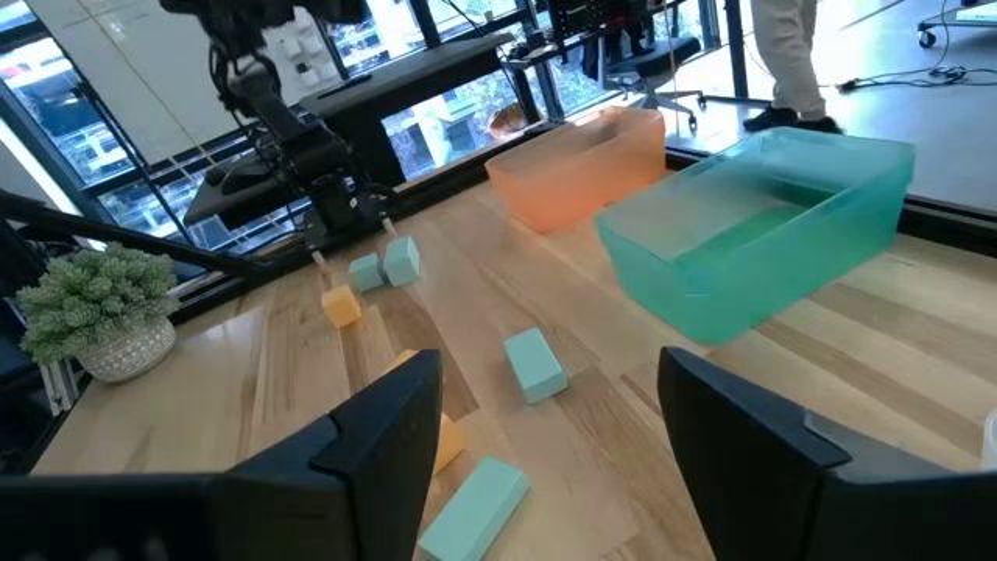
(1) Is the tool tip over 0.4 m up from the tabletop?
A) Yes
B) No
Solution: B
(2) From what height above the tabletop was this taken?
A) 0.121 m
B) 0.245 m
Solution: B
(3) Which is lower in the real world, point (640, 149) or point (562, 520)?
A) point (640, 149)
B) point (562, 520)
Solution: B
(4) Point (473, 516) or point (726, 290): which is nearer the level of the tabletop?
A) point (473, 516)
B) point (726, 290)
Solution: A
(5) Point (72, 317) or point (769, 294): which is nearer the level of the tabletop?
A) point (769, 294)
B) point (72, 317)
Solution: A
